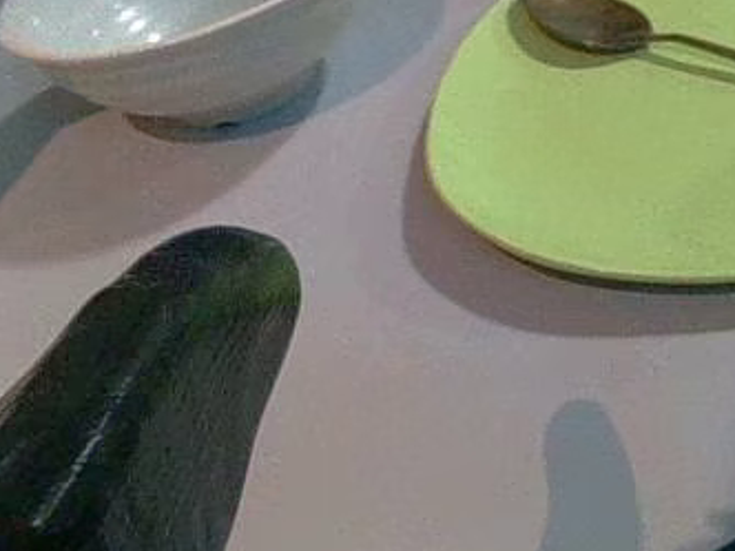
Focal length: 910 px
Operator: How far does point (x=578, y=383) lie from the point of view of this shot? Give it in centimeters. Reply in plain English.
Robot: Depth: 23.1cm.
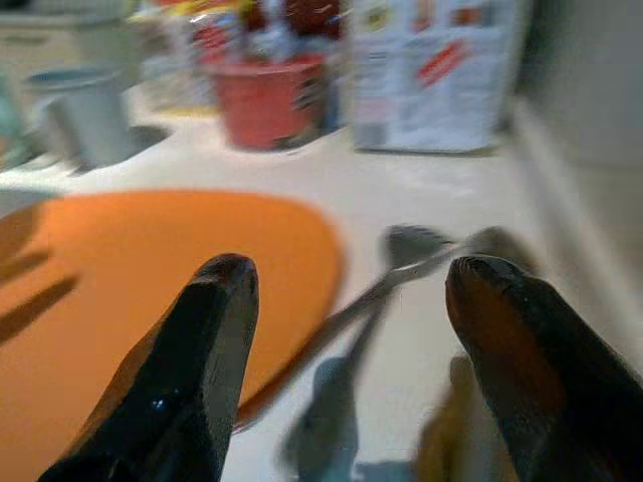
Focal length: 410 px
Operator: How far does point (x=108, y=97) lie from the point of view of this shot? Give it in centimeters. Reply in plain English.
Robot: Depth: 37.0cm.
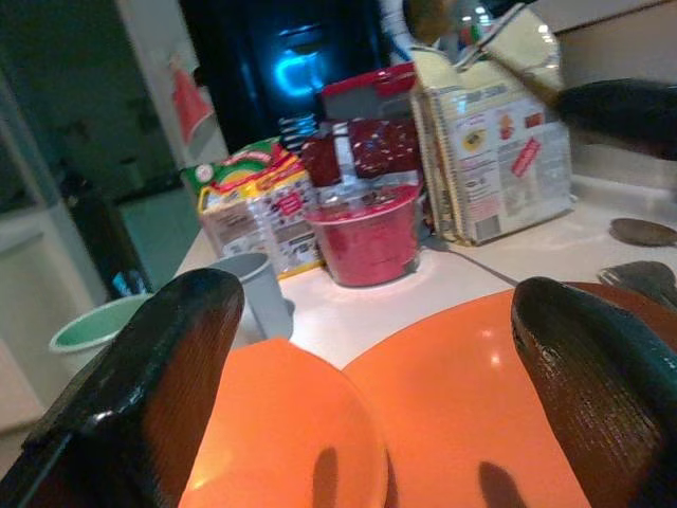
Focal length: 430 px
Operator: How far does point (x=319, y=365) lie from the point of view of this shot? Give it in centimeters. Reply in plain English.
Robot: Depth: 24.4cm.
